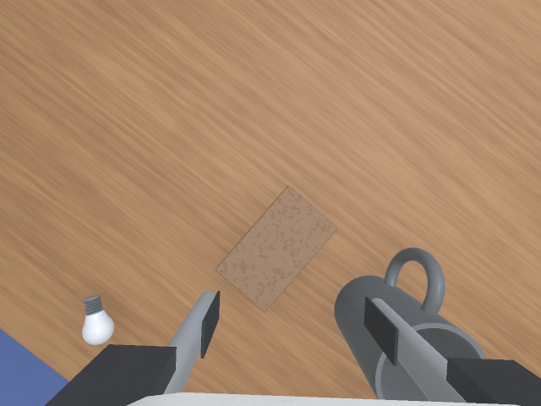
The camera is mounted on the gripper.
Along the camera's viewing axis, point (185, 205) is 0.277 meters out.
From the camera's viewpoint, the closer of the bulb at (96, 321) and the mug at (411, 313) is the mug.
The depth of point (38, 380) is 0.565 meters.
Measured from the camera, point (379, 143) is 0.277 meters away.
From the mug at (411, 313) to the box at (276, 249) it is 0.111 meters.
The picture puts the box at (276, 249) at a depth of 0.254 meters.
